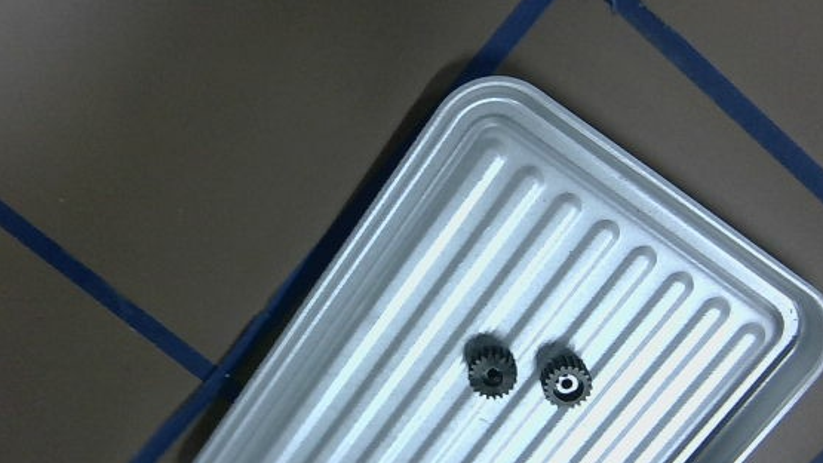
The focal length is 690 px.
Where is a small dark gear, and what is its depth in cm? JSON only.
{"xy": [565, 377], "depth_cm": 30.2}
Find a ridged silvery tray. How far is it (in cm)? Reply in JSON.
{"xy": [516, 229], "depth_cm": 29.7}
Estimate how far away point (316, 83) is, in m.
0.288
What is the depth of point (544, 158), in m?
0.290
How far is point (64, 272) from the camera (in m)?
0.310
